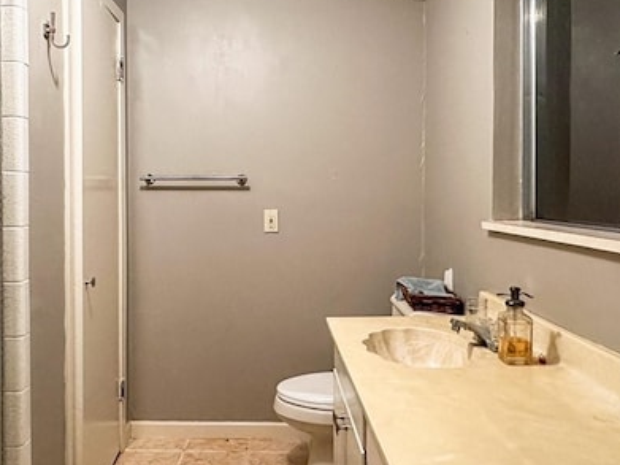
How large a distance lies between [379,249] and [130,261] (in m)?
1.28

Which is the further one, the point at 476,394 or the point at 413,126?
the point at 413,126

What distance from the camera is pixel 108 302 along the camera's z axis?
2.28 metres

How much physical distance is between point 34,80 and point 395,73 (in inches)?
70.3

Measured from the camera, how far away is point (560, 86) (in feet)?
5.75

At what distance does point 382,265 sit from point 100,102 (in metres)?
1.57

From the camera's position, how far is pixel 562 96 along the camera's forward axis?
175cm

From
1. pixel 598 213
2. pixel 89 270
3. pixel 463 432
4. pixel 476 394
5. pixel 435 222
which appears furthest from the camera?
pixel 435 222

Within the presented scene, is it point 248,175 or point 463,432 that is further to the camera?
point 248,175

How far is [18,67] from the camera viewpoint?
1.41 meters

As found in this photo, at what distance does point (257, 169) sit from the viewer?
2672 millimetres

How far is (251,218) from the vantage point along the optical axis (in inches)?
106

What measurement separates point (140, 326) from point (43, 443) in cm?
105

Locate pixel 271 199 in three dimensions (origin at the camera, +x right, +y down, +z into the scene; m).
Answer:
(-0.20, -0.17, 2.69)

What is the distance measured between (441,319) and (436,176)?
2.89ft

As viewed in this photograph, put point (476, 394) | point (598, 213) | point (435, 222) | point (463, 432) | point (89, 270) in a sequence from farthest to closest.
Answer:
point (435, 222) → point (89, 270) → point (598, 213) → point (476, 394) → point (463, 432)

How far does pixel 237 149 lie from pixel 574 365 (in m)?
1.83

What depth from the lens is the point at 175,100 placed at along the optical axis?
103 inches

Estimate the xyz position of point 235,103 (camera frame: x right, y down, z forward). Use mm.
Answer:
(-388, -656, 2644)

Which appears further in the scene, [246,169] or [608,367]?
[246,169]

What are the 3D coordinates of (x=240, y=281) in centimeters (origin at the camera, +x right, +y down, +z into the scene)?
(-37, 26, 269)

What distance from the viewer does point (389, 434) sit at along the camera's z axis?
947 mm

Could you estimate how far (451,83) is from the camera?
2.30 m
